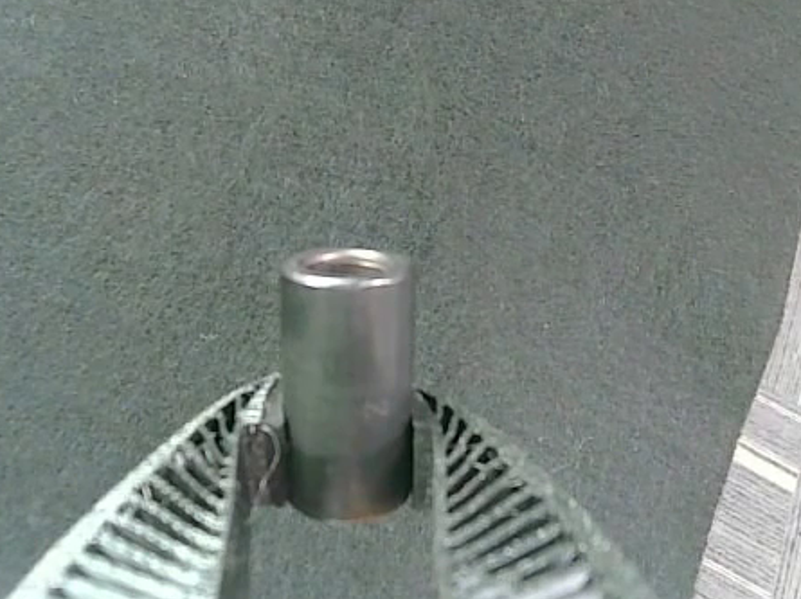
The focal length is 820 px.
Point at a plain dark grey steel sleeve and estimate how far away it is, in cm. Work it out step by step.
Location: (346, 342)
Edge pixels: (347, 249), (347, 518)
Apparent size = 518 − 249 = 269 px
Actual size ≈ 4.0 cm
Distance from the camera = focal length × actual size ÷ apparent size = 820 × 4.0 ÷ 269 = 12.2 cm
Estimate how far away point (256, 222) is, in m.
0.207
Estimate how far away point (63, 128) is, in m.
0.207
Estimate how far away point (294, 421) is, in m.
0.121
